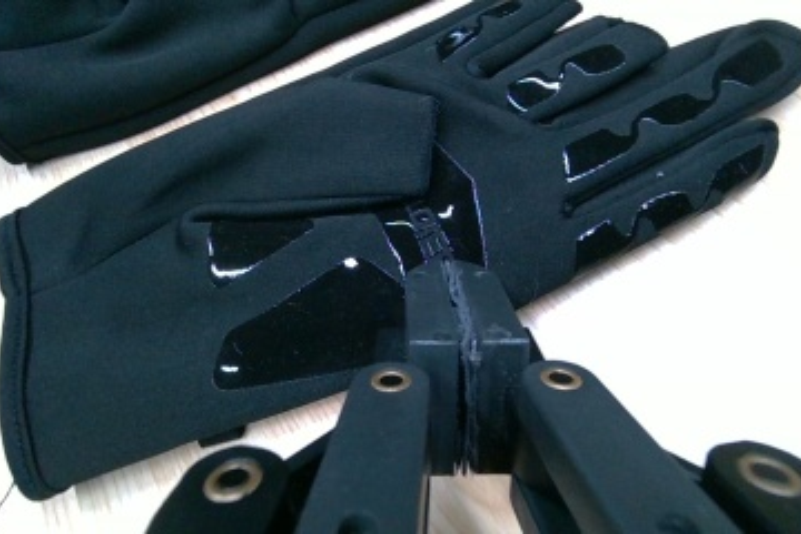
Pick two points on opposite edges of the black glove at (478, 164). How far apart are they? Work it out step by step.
Real span ≈ 25.6 cm
Edge pixels: (0, 371), (793, 29)
Span in pixels = √((793 - 0)² + (371 - 29)²) = 864 px
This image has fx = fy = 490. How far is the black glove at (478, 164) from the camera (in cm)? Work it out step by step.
Depth = focal length · real span / span in pixels = 490 · 25.6 / 864 = 14.5 cm
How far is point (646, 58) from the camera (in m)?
0.16
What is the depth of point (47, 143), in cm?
19.0
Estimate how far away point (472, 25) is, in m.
0.18
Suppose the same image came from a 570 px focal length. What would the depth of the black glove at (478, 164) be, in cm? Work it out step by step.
Depth = focal length · real span / span in pixels = 570 · 25.6 / 864 = 16.9 cm
